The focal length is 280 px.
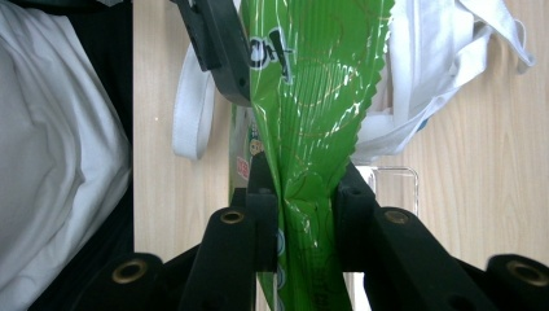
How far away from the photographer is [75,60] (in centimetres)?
33.3

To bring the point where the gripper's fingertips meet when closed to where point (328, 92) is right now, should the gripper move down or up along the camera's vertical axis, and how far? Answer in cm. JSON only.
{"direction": "up", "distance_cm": 2.3}

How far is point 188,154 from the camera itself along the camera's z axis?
0.260 metres

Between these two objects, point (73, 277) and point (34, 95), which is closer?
point (34, 95)

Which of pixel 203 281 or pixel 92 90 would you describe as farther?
pixel 92 90

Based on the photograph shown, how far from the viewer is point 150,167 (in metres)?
0.300

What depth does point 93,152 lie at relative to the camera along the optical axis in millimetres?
318

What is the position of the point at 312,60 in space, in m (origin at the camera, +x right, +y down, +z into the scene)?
(0.010, -0.024, 0.071)

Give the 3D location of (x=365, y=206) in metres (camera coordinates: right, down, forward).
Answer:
(0.025, 0.014, 0.075)

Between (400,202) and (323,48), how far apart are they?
295 mm

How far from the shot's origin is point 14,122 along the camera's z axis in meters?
0.267

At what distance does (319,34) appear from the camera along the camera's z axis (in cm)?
6.9

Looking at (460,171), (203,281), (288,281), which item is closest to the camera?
(203,281)

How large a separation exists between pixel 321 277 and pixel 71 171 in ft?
1.088

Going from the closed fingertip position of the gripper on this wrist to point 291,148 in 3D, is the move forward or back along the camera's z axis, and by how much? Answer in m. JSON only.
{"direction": "back", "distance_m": 0.037}

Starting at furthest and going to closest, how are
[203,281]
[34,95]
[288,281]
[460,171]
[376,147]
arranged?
[460,171], [34,95], [376,147], [288,281], [203,281]

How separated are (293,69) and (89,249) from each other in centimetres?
39.8

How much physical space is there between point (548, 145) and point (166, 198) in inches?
17.69

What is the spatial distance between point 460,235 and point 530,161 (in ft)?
0.407

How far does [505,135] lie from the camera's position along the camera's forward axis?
1.089ft

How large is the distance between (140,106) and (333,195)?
27.9 cm

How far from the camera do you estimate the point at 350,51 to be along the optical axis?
0.070 metres

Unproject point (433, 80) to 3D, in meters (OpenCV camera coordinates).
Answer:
(0.131, -0.061, 0.230)

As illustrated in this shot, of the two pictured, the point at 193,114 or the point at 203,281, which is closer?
the point at 203,281

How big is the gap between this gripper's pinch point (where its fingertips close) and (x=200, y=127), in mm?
161

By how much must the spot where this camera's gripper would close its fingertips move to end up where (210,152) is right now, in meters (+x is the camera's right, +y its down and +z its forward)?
(-0.078, -0.010, 0.193)

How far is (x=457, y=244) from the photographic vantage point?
325mm
